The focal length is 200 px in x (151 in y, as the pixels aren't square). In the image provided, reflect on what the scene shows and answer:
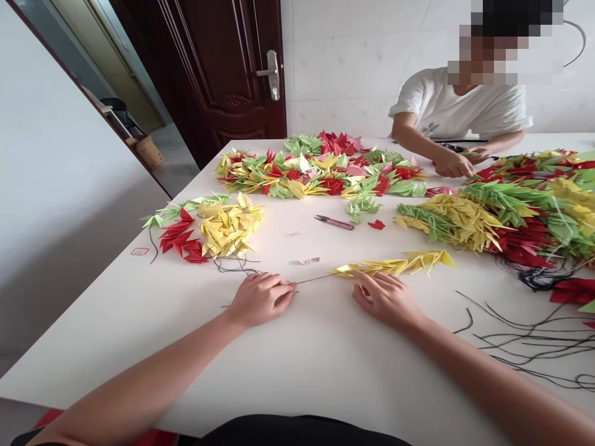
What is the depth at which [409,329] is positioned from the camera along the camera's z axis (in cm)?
29.7

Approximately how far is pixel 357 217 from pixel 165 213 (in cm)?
52.8

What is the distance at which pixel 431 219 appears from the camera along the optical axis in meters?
0.464

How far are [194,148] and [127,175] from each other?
1.044 m

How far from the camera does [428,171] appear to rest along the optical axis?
68.8 cm

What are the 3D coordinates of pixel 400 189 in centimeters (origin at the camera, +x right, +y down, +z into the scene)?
(31.0, -13.6, 62.0)

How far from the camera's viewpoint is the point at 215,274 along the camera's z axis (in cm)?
39.8

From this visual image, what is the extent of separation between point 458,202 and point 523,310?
10.67 inches

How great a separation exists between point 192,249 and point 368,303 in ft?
1.261

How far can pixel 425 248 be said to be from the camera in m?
0.452

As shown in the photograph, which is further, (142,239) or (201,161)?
(201,161)

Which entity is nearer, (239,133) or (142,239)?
(142,239)

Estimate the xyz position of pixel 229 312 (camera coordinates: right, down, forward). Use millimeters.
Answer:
(-110, 189, 302)

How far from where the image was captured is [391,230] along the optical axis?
486mm

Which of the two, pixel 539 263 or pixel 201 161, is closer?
pixel 539 263

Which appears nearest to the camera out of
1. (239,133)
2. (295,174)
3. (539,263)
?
(539,263)

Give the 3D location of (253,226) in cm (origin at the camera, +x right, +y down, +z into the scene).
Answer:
(-11.3, 1.4, 48.7)

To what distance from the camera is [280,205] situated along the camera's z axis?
56.7 centimetres

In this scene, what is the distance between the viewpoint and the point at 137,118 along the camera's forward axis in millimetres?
3204

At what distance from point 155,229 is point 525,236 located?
0.832m

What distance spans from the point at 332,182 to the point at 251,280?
43.7cm

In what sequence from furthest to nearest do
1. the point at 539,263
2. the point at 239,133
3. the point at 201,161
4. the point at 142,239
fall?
the point at 201,161, the point at 239,133, the point at 142,239, the point at 539,263

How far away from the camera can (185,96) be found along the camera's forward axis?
1.461 m
